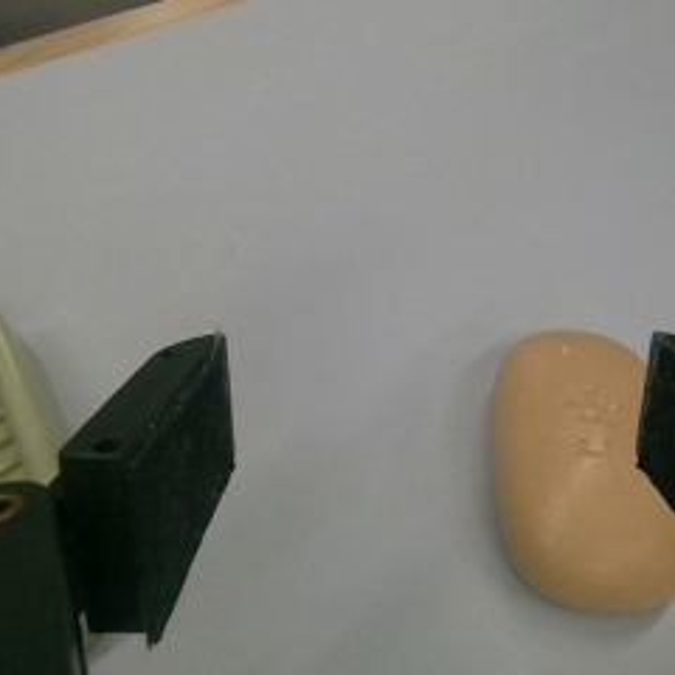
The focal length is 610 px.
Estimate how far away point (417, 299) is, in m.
0.243
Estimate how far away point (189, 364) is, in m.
0.088
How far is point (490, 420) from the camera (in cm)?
21.1
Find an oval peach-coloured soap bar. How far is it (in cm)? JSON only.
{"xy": [597, 538], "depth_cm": 16.5}
